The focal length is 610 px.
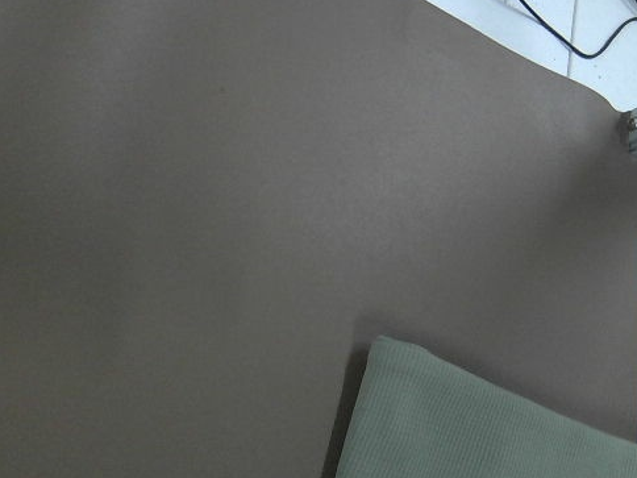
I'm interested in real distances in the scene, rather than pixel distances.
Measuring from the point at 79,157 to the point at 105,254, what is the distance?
4.1cm

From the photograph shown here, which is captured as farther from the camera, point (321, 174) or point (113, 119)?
point (321, 174)

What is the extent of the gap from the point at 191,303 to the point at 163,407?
0.136ft

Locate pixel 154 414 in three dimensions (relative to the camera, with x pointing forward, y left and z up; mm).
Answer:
(239, 62, -66)

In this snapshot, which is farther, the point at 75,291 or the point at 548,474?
the point at 548,474

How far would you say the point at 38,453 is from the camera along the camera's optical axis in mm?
221

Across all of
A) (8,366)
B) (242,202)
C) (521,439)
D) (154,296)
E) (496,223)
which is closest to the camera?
(8,366)

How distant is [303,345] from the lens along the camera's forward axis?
269mm

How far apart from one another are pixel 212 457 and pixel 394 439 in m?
0.080

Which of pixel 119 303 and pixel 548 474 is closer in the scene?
pixel 119 303

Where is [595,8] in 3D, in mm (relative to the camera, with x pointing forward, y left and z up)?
(591, -277, 231)

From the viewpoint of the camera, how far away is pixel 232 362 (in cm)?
25.5

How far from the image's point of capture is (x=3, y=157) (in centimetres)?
24.1

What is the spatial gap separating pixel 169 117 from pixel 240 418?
131 millimetres

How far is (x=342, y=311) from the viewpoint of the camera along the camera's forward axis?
0.280 meters

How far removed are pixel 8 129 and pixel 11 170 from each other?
17 millimetres

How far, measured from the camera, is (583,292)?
1.120ft

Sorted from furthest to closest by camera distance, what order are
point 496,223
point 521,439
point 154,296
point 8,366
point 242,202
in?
point 496,223
point 521,439
point 242,202
point 154,296
point 8,366

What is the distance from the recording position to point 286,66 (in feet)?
0.991

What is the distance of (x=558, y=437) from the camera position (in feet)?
1.000

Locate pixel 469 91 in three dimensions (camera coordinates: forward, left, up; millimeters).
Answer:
(346, -87, 85)

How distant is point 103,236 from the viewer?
248mm

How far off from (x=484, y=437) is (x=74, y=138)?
227 millimetres
